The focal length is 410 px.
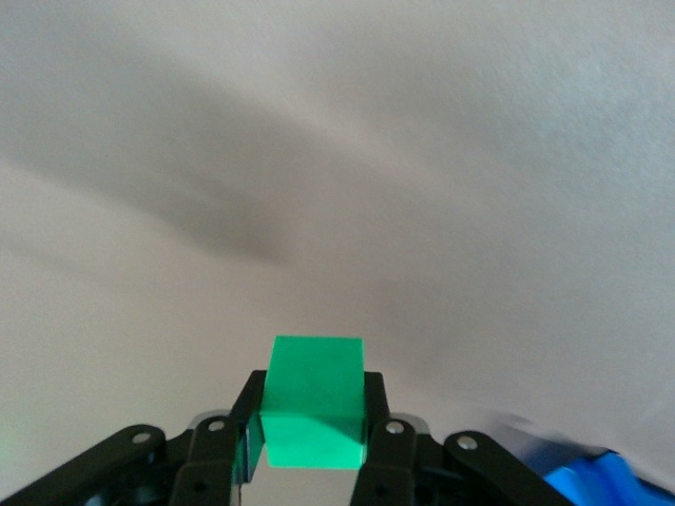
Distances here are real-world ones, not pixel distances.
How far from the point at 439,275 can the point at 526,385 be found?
0.120m

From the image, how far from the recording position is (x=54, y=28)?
7.04 inches

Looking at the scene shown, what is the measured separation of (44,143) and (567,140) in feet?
0.853

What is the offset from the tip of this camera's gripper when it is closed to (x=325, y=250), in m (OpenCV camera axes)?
(0.002, -0.066, 0.071)

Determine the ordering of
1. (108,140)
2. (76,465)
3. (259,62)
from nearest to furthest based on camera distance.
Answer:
(76,465)
(259,62)
(108,140)

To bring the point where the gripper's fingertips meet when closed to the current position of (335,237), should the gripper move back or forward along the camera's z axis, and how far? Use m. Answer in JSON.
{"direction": "forward", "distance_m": 0.066}

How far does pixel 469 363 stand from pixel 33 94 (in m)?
0.293

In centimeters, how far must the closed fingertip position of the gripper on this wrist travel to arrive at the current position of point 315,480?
26.5

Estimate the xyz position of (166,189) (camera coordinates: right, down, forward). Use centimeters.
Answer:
(-9.4, -3.7, 22.0)

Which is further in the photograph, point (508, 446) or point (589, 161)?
point (508, 446)

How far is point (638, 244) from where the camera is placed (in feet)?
0.714

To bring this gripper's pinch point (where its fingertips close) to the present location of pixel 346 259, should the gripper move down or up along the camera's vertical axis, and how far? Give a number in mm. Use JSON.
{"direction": "up", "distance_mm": 61}

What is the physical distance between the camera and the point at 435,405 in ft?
1.010

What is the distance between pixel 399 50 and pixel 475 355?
19.7 centimetres

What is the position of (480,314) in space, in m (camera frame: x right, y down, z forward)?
(0.087, 0.036, 0.254)

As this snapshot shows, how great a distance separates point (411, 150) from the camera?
7.78 inches

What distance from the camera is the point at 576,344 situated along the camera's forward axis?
262 millimetres

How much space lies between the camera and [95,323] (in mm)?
283

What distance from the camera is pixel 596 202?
0.206 m

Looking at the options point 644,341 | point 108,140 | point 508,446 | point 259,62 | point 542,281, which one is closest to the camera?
point 259,62

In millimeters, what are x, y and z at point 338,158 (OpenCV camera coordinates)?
(-1, -49, 203)

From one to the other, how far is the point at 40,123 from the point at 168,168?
65 millimetres

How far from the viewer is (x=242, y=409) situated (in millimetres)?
130

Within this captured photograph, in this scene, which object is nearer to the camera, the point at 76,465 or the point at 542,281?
the point at 76,465

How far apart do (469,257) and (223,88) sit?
0.511 feet

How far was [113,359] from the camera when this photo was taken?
0.996 ft
